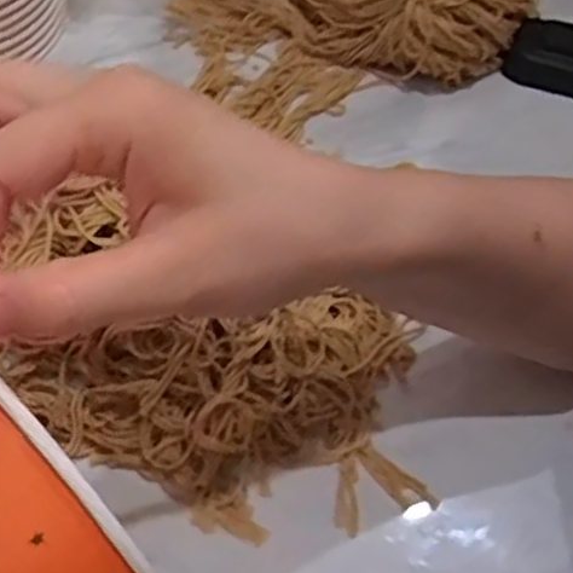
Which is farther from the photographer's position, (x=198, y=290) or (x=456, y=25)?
(x=456, y=25)

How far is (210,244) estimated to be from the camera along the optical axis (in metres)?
0.238

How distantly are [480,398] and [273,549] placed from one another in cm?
13.2

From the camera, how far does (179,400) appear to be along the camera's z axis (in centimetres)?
40.9

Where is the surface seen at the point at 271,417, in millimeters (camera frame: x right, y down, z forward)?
(-7, 60, 408)

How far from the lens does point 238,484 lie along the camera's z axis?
1.342 ft

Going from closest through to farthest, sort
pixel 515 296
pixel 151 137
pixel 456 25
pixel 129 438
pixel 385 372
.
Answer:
pixel 151 137, pixel 515 296, pixel 129 438, pixel 385 372, pixel 456 25

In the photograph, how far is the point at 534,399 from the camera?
450 mm

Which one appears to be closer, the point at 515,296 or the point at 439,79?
the point at 515,296

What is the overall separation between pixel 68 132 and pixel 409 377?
265mm

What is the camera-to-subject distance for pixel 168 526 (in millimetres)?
394

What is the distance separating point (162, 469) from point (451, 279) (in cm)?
16.7

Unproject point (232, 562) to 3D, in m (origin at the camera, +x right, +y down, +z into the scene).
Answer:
(-0.024, 0.121, 0.389)

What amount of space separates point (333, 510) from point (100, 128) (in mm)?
236

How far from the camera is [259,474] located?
0.411m

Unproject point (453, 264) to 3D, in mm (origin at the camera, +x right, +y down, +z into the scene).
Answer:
(56, -8, 304)

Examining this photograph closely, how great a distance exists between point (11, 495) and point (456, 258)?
0.161m

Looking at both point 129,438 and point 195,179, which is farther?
point 129,438

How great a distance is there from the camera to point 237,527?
1.299ft

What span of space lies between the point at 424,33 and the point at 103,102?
0.350 m

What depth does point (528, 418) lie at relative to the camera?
44.4 cm

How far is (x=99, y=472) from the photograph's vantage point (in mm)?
402

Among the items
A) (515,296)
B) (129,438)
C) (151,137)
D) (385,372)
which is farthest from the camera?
(385,372)
